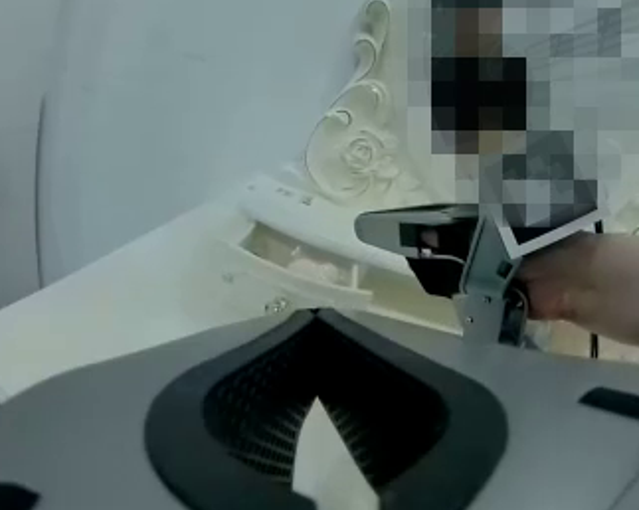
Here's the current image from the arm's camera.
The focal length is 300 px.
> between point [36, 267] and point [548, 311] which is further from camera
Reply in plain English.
Farther: point [36, 267]
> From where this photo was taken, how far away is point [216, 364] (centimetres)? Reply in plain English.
The camera is 7.7 cm from point [216, 364].
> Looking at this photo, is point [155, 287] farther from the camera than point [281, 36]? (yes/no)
No
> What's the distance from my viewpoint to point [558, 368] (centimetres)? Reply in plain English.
Close to 6.8 cm.
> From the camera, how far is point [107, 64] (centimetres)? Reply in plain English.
45.7 cm.
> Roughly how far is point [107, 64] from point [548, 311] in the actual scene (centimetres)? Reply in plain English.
Close to 79.4 cm.
